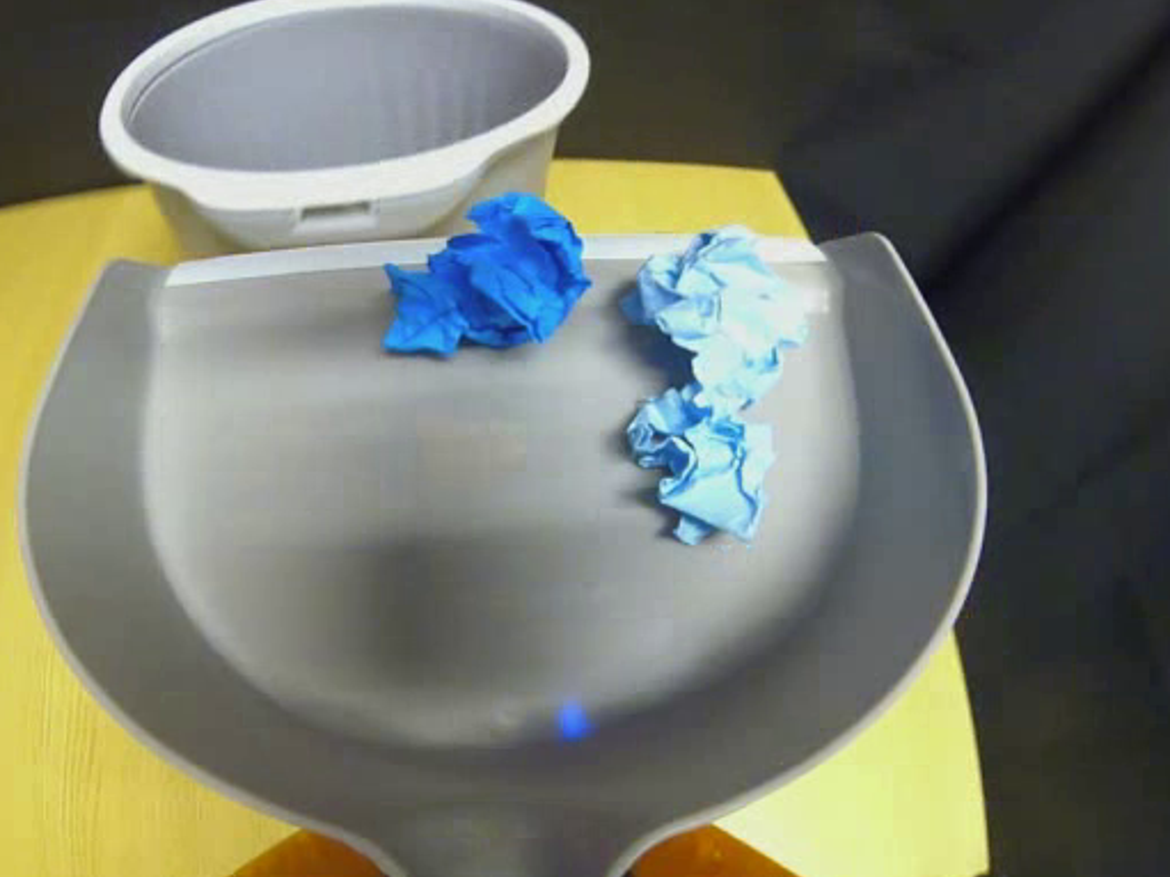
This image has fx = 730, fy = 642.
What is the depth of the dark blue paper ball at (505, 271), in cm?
17.8
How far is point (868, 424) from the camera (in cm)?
16.0
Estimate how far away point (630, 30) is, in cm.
31.7
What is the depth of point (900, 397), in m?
0.151
